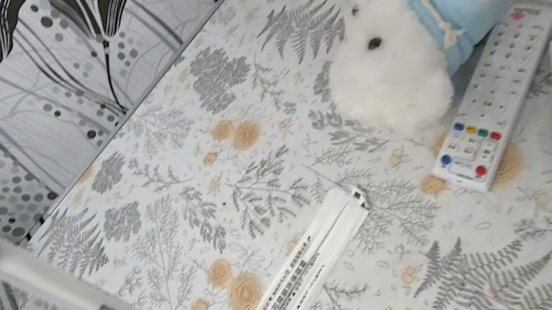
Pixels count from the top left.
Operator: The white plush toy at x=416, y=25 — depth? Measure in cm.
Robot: Around 39.1 cm.
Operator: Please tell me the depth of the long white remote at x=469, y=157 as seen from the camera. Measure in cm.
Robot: Looks like 39.0 cm.
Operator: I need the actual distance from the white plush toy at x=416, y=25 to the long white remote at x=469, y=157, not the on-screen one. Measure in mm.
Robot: My estimate is 118 mm.
